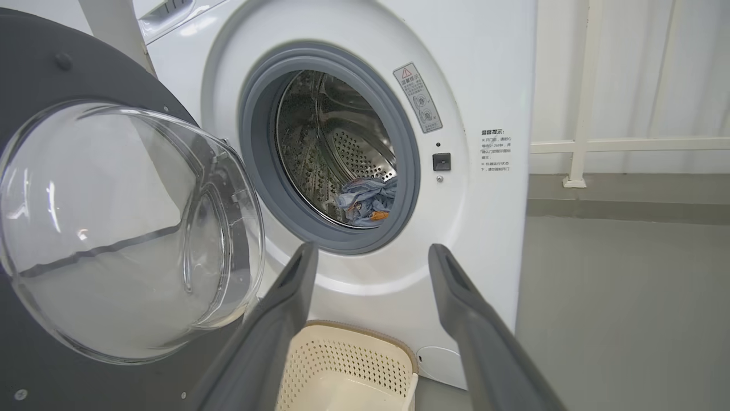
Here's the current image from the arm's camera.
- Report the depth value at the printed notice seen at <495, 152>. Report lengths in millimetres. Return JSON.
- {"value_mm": 298}
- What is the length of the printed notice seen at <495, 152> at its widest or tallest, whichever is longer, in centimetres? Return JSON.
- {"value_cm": 4.5}
